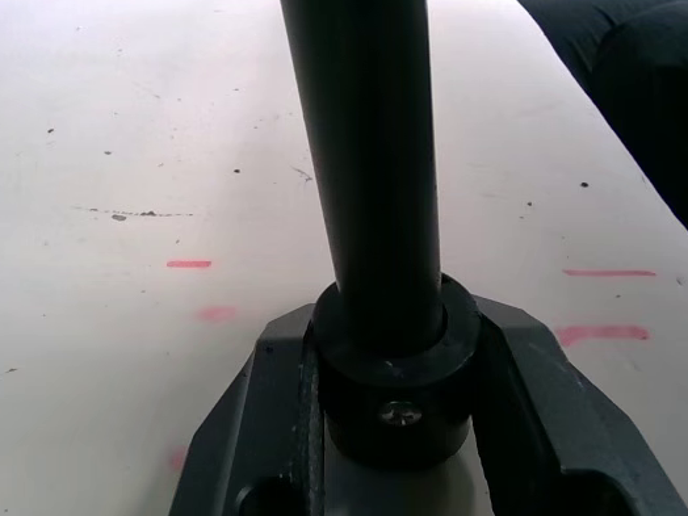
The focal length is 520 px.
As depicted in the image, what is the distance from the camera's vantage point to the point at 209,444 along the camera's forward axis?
6.3 cm

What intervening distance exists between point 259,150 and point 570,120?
0.389 ft

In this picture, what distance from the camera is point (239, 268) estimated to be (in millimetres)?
132

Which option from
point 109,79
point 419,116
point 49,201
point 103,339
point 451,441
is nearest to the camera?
point 419,116

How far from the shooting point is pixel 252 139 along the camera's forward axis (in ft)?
0.596

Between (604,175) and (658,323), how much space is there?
0.217 feet

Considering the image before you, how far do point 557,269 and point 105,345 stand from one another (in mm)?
112

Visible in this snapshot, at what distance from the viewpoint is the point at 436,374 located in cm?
7.3

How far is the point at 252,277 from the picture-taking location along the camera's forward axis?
0.130 meters

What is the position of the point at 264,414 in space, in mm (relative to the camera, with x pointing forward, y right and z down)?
(64, -10, 19)

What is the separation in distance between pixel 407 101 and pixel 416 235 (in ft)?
0.056

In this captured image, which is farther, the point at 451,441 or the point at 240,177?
the point at 240,177

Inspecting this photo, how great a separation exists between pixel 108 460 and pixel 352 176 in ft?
0.234

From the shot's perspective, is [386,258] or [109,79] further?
[109,79]

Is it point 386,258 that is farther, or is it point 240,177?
point 240,177

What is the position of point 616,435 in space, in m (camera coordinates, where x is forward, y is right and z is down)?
(0.061, 0.033, 0.021)

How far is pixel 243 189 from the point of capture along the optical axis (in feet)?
0.522

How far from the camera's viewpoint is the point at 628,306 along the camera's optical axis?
12.5cm

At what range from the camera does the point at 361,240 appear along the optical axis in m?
0.067

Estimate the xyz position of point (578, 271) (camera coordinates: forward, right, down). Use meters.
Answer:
(0.135, 0.061, 0.003)

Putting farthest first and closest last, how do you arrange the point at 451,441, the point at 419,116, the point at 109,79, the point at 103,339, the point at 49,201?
the point at 109,79, the point at 49,201, the point at 103,339, the point at 451,441, the point at 419,116

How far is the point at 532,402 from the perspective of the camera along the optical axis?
64 millimetres
